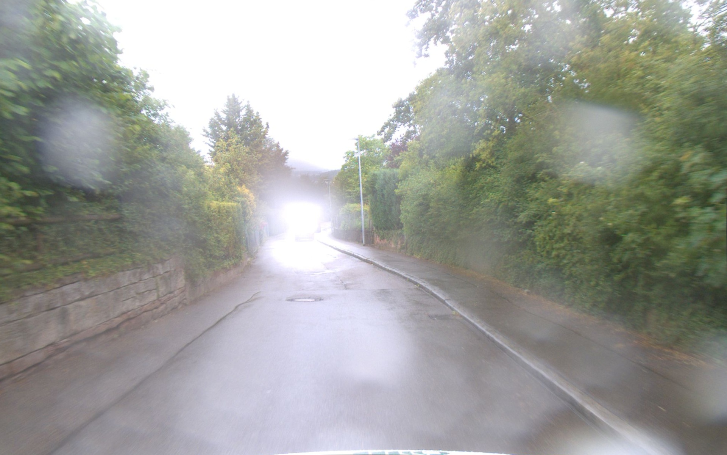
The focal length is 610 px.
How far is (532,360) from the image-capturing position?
6471 mm

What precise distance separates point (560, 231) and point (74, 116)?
22.1ft

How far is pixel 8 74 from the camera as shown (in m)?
5.25

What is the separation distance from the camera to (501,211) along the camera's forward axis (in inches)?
456

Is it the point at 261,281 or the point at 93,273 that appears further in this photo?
the point at 261,281

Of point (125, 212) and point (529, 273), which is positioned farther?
point (529, 273)

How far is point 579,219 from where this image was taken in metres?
8.81

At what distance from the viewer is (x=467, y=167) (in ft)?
51.2

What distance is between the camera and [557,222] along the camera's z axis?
910 cm

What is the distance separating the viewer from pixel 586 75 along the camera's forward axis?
8901mm

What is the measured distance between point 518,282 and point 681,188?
6.47 meters

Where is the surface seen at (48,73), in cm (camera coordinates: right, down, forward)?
(-319, -142, 608)

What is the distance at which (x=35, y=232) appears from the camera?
6572mm

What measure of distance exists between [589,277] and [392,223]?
19780 millimetres

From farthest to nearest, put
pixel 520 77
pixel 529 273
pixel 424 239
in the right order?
pixel 424 239, pixel 520 77, pixel 529 273

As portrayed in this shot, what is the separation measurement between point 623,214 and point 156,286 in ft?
23.1

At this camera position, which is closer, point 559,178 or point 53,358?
point 53,358

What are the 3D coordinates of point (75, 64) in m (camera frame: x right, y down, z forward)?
(-2.89, -1.49, 6.01)

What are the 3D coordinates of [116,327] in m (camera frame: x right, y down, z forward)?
(-3.37, 1.32, 8.15)

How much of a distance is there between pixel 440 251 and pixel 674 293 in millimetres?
13059

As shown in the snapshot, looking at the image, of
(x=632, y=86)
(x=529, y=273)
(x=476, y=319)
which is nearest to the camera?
(x=632, y=86)

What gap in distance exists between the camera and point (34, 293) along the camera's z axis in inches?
238

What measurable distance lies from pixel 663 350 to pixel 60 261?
6639 millimetres
